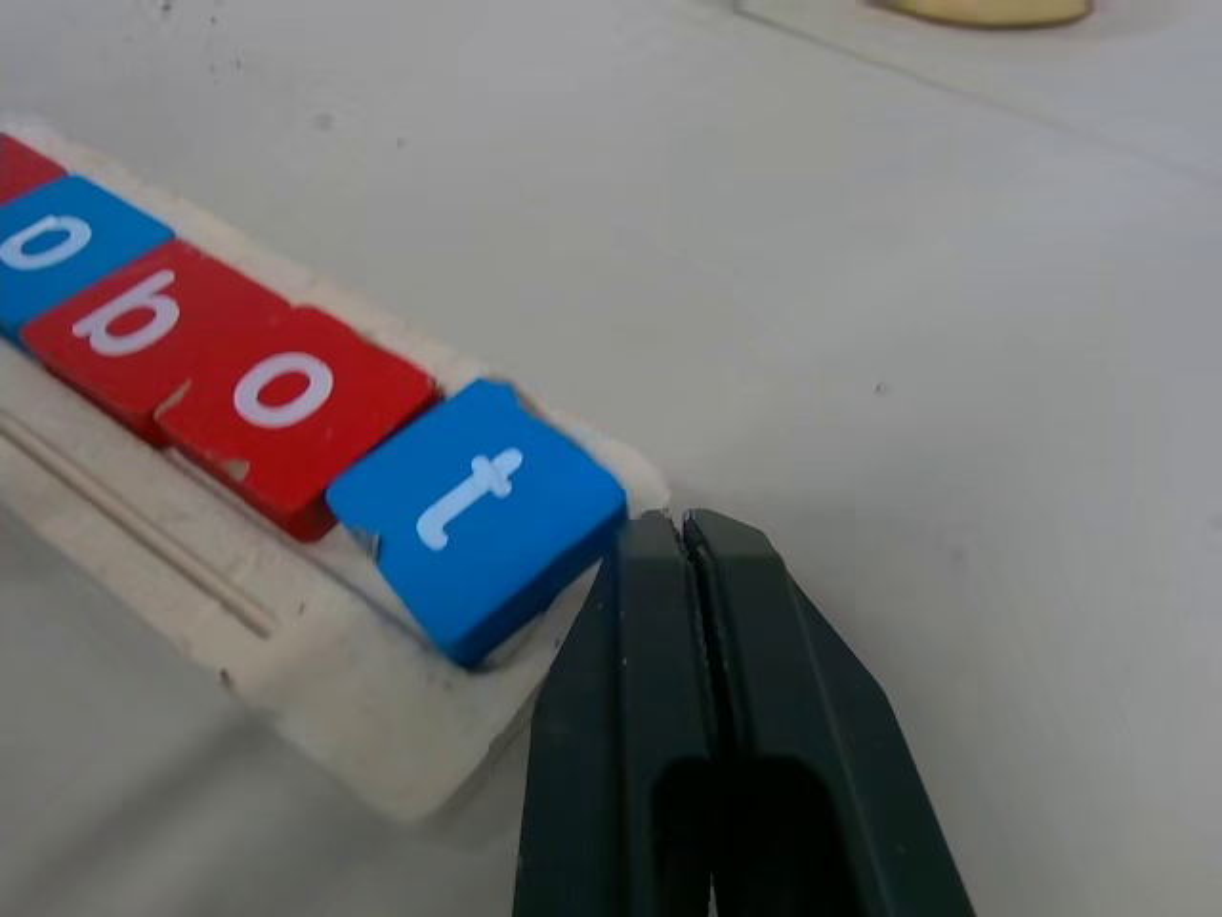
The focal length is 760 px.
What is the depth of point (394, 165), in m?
0.17
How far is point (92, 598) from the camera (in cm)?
10.7
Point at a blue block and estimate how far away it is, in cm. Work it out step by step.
Pixel: (485, 511)
Edges: (391, 583), (570, 440)
Apparent size = sqrt((570 - 391)^2 + (583 - 440)^2) = 229 px
Real size: about 3.0 cm
Depth = focal length * real size / apparent size = 760 * 3.0 / 229 = 10.0 cm
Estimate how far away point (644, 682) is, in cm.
6.3
